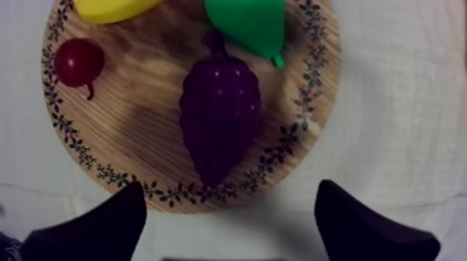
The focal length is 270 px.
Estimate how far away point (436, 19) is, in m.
0.219
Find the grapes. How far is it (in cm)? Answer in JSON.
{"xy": [219, 118], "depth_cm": 19.6}
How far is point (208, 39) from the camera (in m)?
0.197
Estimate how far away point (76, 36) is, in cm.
22.6
